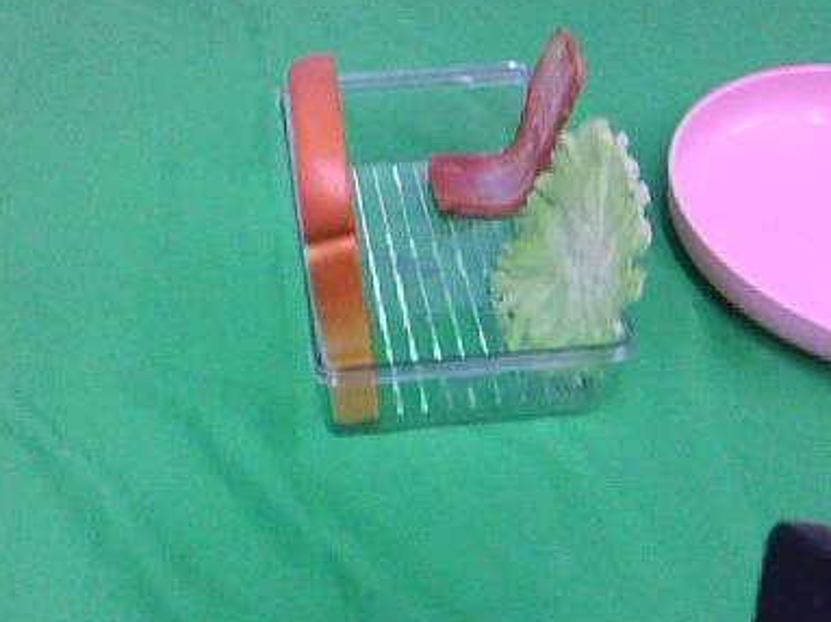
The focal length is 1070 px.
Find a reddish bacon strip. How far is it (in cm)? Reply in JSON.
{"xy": [480, 185], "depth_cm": 56.1}
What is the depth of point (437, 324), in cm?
50.5
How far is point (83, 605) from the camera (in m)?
0.411
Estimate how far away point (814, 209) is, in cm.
55.0
